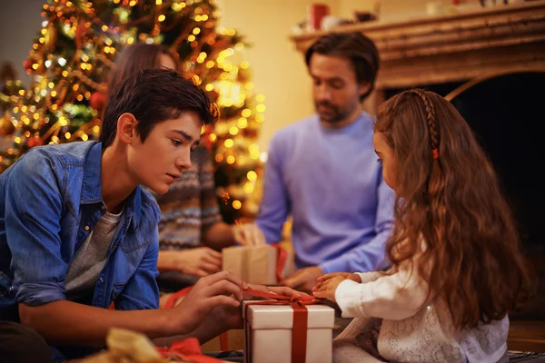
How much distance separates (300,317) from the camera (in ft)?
4.90

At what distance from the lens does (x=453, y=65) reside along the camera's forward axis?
155 inches

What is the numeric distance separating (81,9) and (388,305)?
6.82 feet

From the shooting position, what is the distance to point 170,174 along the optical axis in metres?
1.67

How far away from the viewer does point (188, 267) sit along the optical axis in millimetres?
2365

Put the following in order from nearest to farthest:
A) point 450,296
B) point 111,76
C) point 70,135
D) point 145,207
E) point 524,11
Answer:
point 450,296 → point 145,207 → point 111,76 → point 70,135 → point 524,11

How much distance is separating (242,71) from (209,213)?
51.6 inches

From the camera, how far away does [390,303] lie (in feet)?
4.90

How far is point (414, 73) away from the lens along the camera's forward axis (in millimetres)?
4051

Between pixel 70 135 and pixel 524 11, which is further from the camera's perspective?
pixel 524 11

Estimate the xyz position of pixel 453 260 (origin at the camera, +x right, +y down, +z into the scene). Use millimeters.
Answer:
(409, 179, 1497)

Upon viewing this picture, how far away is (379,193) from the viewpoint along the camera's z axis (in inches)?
109

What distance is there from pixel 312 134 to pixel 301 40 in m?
1.44

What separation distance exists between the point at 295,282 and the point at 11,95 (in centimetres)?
149

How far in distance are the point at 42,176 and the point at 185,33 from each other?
6.78 ft

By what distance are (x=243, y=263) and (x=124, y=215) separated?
0.67m

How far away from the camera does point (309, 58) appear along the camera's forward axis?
3.00 meters

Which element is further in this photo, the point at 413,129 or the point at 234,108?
the point at 234,108

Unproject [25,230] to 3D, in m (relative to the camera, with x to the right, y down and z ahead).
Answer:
(-0.56, 0.11, 1.51)

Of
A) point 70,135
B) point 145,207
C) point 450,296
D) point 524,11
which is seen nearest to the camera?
point 450,296

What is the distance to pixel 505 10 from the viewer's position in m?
3.63

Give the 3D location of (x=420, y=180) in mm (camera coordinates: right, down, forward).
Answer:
(350, -3, 1573)

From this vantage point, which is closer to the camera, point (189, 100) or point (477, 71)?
point (189, 100)
